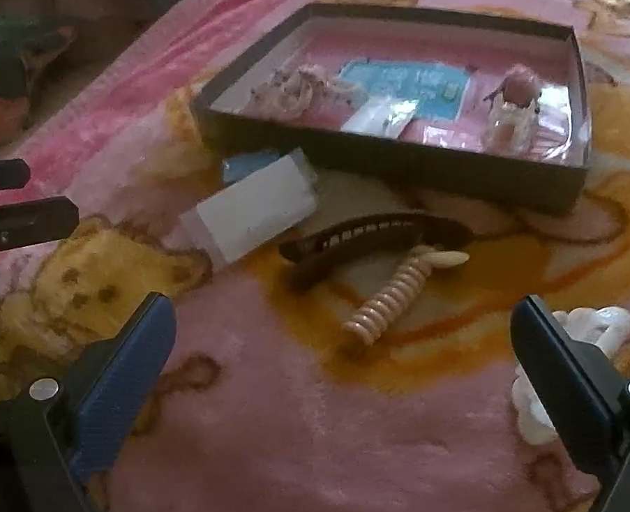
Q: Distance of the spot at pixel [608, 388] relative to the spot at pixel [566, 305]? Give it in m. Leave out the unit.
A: 0.153
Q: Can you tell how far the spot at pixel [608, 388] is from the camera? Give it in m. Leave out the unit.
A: 0.072
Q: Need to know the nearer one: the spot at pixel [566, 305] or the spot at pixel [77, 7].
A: spot at pixel [566, 305]
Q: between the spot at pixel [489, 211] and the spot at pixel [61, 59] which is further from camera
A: spot at pixel [61, 59]
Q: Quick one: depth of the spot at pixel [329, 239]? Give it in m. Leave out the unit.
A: 0.233
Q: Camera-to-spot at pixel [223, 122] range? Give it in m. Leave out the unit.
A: 0.315
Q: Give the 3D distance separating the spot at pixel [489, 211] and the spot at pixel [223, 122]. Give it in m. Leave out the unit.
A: 0.206
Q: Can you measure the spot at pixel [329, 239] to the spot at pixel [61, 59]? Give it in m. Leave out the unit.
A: 0.615
